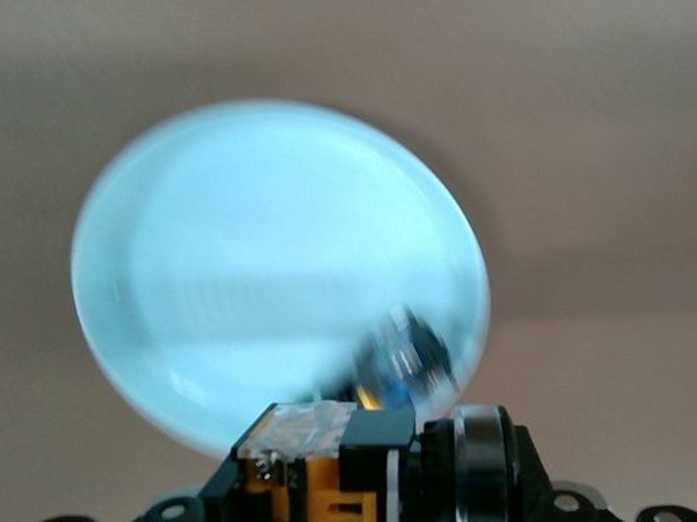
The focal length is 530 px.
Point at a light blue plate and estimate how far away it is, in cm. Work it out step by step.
Location: (256, 233)
Edges: (80, 318), (461, 212)
Apparent span = √((461 − 80)² + (318 − 212)²) = 395 px
Actual span ≈ 17.9 cm
Depth = focal length × actual span ÷ apparent span = 530 × 17.9 ÷ 395 = 24.0 cm
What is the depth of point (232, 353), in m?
0.266
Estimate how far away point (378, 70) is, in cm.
22.1
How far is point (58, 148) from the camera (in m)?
0.223
